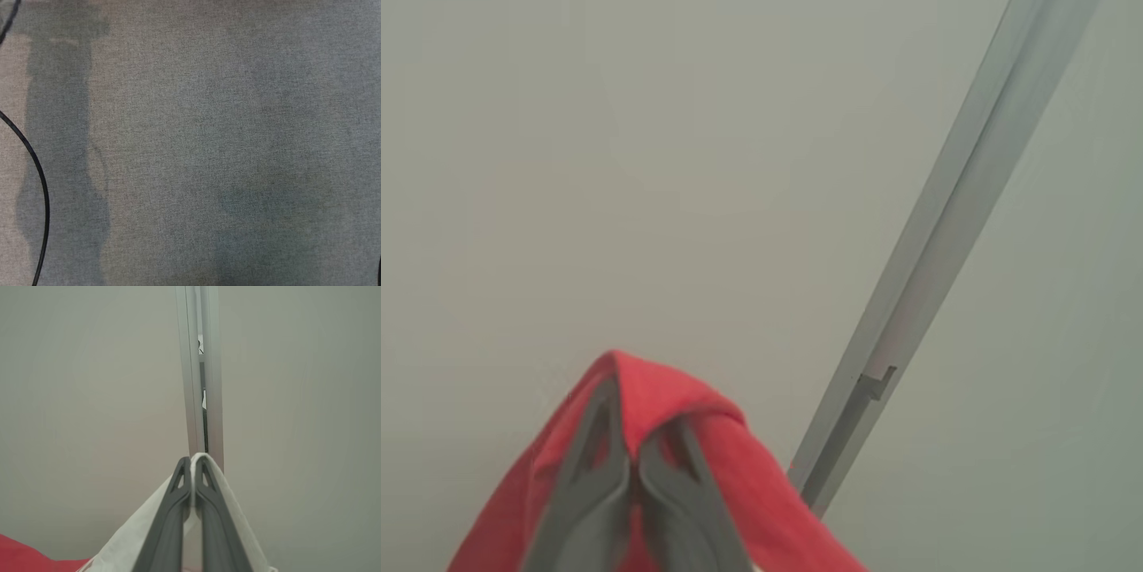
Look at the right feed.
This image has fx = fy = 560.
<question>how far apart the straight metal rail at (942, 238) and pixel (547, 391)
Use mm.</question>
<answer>318</answer>
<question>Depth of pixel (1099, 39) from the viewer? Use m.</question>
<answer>0.455</answer>
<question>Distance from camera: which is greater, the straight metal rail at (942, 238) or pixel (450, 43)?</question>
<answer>straight metal rail at (942, 238)</answer>
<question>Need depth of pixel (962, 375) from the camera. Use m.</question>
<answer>0.550</answer>
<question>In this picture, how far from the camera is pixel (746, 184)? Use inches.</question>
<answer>14.6</answer>
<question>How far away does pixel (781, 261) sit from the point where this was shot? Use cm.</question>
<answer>40.8</answer>
